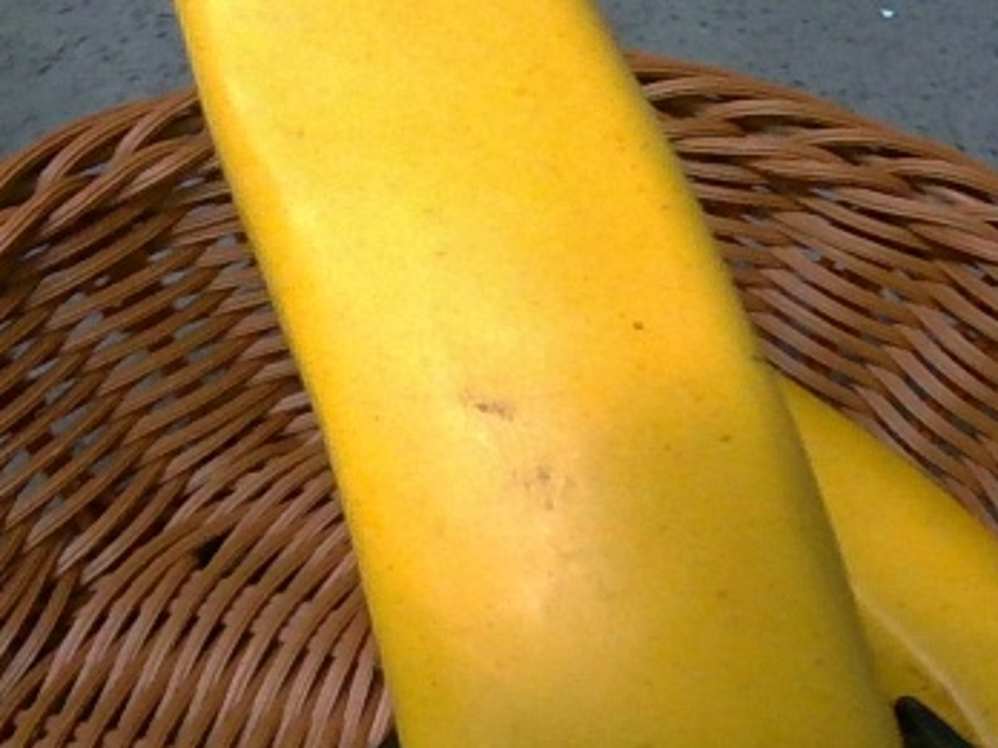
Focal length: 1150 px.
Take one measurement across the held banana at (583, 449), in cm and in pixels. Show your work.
Real size ≈ 3.1 cm
Opposite edges: (346, 507), (783, 401)
Size in the image = √((783 - 346)² + (507 - 401)²) = 450 px
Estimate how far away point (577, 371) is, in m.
0.073
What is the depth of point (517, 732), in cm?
7.0
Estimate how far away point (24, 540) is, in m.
0.185
